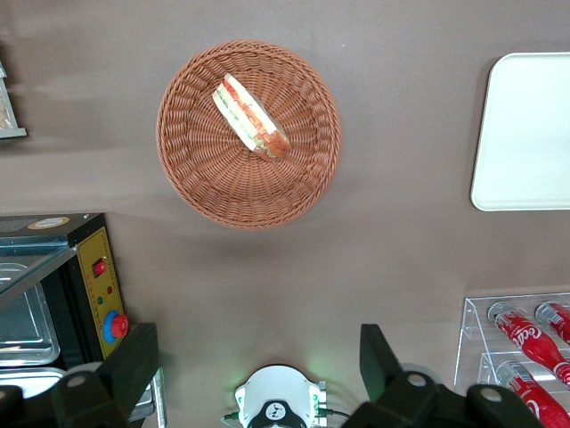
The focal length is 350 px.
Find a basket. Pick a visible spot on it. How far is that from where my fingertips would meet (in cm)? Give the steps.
Where the fingertips would meet: at (261, 329), depth ≈ 16.3 cm
Basket: at (242, 191), depth ≈ 61.3 cm
Ahead = object depth - fingertip depth = 61.3 - 16.3 = 45.0 cm
Right of the fingertips ≈ -6.7 cm
Down from the fingertips ≈ -10.1 cm
Total distance = √(ahead² + right² + down²) = √(45.0² + (-6.7)² + (-10.1)²) = 46.6 cm
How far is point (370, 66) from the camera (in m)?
0.562
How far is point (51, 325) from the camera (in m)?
0.575
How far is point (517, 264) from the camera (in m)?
0.678
